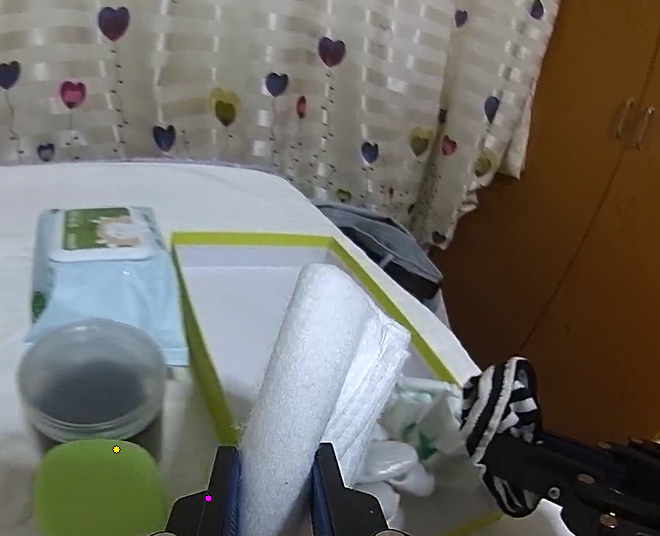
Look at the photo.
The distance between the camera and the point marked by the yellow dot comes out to 13.7 centimeters.
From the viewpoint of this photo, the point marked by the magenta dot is 8.5 centimeters away.
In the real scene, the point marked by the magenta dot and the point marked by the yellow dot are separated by 7.5 centimeters, point to point.
